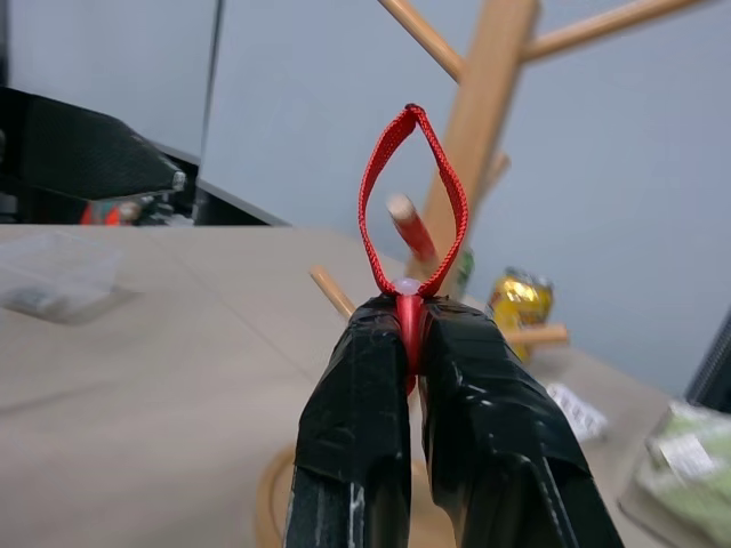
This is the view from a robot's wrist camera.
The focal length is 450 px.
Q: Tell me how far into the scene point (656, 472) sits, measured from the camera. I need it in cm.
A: 31.6
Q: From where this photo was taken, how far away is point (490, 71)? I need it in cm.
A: 15.7
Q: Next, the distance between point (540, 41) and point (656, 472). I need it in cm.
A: 30.6
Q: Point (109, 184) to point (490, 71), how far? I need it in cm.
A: 12.8
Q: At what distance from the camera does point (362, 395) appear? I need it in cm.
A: 6.2
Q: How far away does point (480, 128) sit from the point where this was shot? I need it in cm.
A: 16.2
